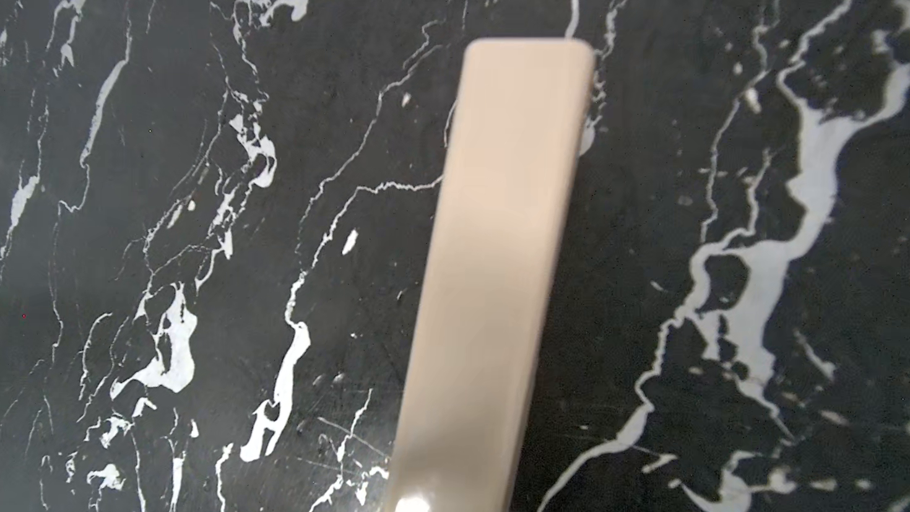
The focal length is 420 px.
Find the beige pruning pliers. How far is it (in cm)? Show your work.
Location: (486, 349)
Edge pixels: (412, 342), (536, 366)
Span in the image = √((536 - 412)² + (366 - 342)²) = 126 px
True span ≈ 2.7 cm
Distance = focal length · true span / span in the image = 420 · 2.7 / 126 = 9.0 cm
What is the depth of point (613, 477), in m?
0.107
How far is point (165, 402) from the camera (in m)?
0.162
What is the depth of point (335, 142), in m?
0.141
